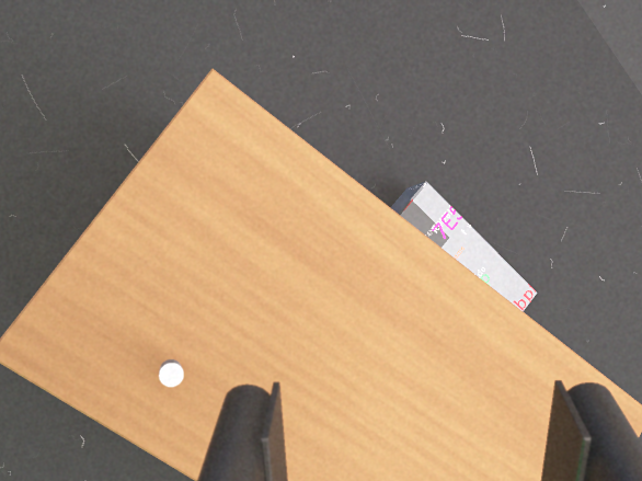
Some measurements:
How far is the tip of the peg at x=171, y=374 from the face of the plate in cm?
0.8
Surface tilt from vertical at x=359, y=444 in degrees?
90
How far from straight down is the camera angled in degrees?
15
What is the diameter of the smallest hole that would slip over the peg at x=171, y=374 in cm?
0.5
